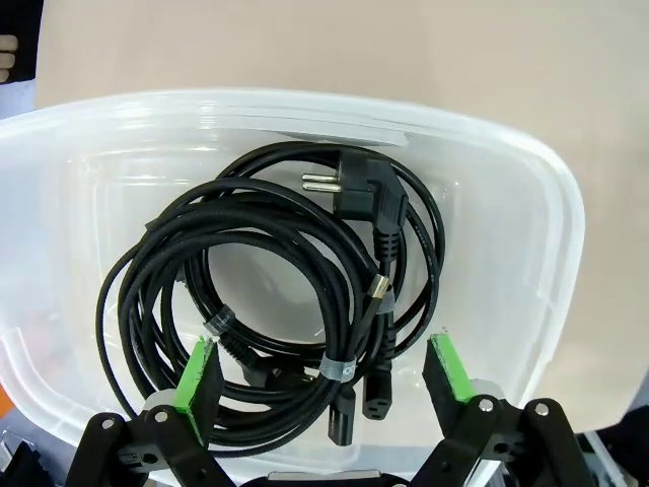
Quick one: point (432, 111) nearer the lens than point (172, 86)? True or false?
True.

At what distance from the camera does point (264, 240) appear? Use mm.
Approx. 178mm.

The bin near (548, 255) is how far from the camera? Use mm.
Approx. 129mm.

